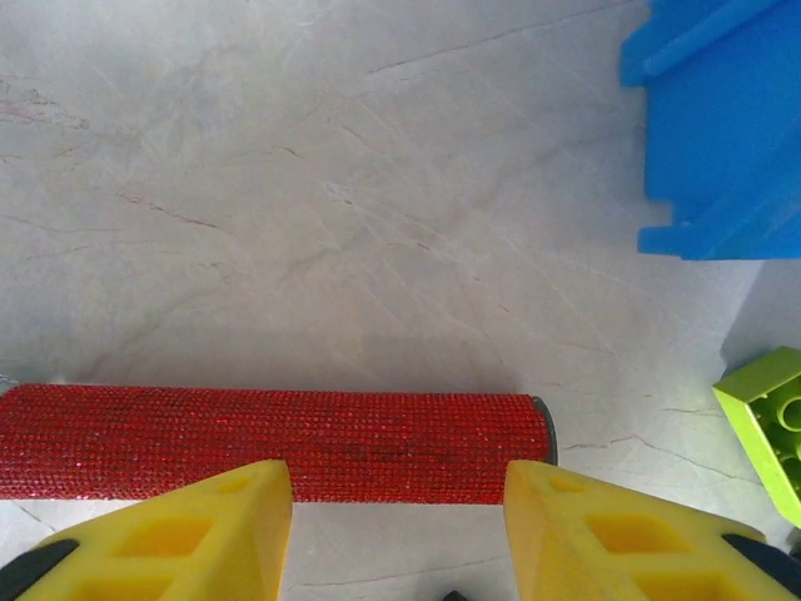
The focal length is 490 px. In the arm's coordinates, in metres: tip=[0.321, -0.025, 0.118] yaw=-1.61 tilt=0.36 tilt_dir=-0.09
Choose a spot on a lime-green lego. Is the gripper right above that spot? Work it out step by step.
Lime-green lego: pixel (770, 427)
Where the gripper would land: (390, 368)
Gap right in the image ≈ 0.139 m
Gap up in the image ≈ -0.020 m
Image right, in the arm's axes = (cos(yaw), sin(yaw)) = (cos(-1.61), sin(-1.61)) = (-0.039, -0.999)
Image up, in the arm's axes = (-sin(yaw), cos(yaw)) = (0.999, -0.039)
Move = gap right · image right + gap up · image up = 0.139 · (-0.039, -0.999) + (-0.020) · (0.999, -0.039) = (-0.025, -0.138) m
Goal = tip + move = (0.321, -0.025) + (-0.025, -0.138) = (0.296, -0.163) m
Length of the move = √((-0.025)² + (-0.138)²) = 0.140 m
Lined up (within 0.02 m)? 0.140 ≥ 0.02, so no
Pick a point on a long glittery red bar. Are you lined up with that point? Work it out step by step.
Long glittery red bar: pixel (275, 428)
Where the gripper would land: (390, 368)
Gap right in the image ≈ -0.039 m
Gap up in the image ≈ -0.014 m
Image right, in the arm's axes = (cos(yaw), sin(yaw)) = (cos(-1.61), sin(-1.61)) = (-0.039, -0.999)
Image up, in the arm's axes = (-sin(yaw), cos(yaw)) = (0.999, -0.039)
Move = gap right · image right + gap up · image up = -0.039 · (-0.039, -0.999) + (-0.014) · (0.999, -0.039) = (-0.012, 0.040) m
Goal = tip + move = (0.321, -0.025) + (-0.012, 0.040) = (0.309, 0.015) m
Length of the move = √((-0.012)² + 0.040²) = 0.042 m
Lined up (within 0.02 m)? 0.042 ≥ 0.02, so no
